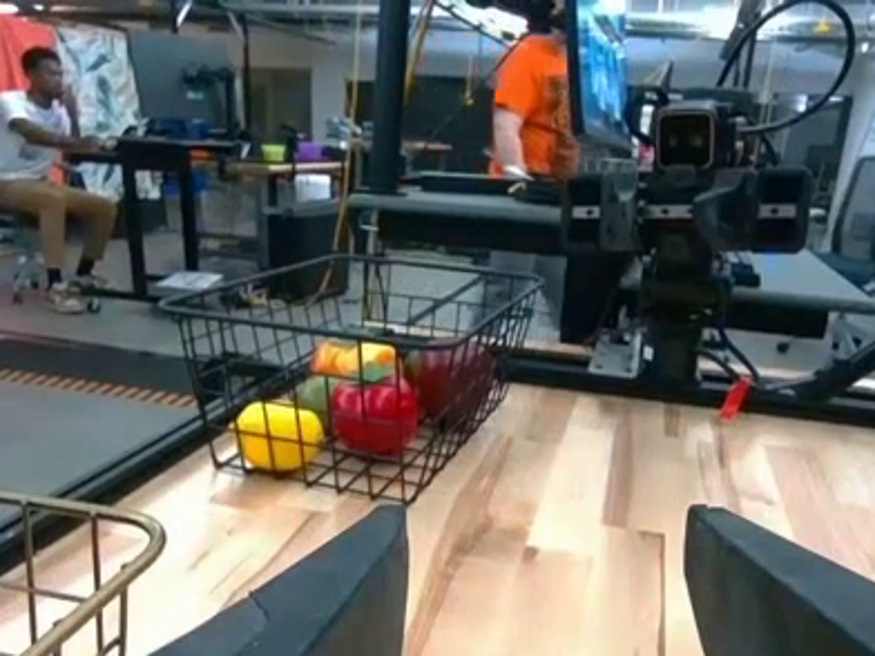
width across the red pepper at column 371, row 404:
2.6 inches
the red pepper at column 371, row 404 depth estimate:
21.4 inches
